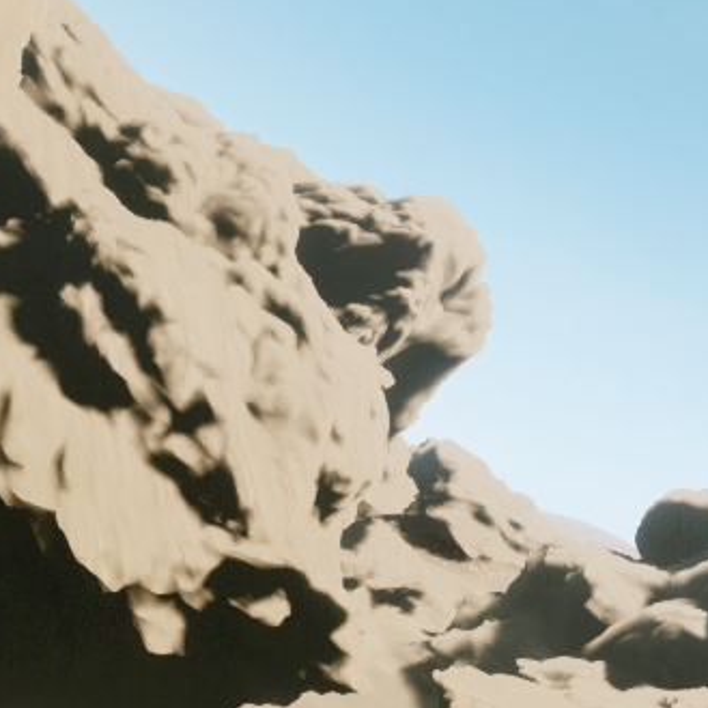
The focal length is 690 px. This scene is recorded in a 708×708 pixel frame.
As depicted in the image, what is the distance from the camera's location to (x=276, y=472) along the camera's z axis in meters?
38.6

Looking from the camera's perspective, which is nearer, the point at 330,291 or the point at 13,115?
the point at 13,115

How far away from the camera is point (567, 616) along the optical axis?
68.7 meters

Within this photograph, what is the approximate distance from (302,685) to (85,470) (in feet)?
49.8

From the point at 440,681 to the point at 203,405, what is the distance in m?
23.2

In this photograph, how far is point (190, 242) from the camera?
157ft

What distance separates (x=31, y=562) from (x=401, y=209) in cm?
4807

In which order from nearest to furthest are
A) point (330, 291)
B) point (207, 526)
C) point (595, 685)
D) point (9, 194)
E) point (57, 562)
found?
point (57, 562)
point (207, 526)
point (9, 194)
point (595, 685)
point (330, 291)

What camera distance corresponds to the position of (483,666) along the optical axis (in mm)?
64920

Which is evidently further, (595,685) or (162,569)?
(595,685)

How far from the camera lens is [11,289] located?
40.0m

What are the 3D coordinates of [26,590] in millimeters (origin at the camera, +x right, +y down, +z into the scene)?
(-13986, 10605, 31784)

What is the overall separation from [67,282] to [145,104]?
67.0 ft

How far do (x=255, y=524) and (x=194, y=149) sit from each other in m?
28.5

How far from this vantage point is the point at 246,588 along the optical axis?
33.8 metres

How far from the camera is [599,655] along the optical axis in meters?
60.9

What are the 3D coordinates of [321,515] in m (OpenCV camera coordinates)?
(-1.90, 10.66, 44.65)

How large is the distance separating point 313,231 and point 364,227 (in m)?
4.90

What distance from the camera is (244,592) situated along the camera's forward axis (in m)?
33.6

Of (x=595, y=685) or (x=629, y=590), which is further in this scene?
(x=629, y=590)

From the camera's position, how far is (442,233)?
2771 inches

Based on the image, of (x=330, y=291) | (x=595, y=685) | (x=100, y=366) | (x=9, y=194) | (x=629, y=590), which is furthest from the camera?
(x=629, y=590)

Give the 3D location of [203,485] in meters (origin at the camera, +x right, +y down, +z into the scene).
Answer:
(-7.47, 7.01, 36.75)
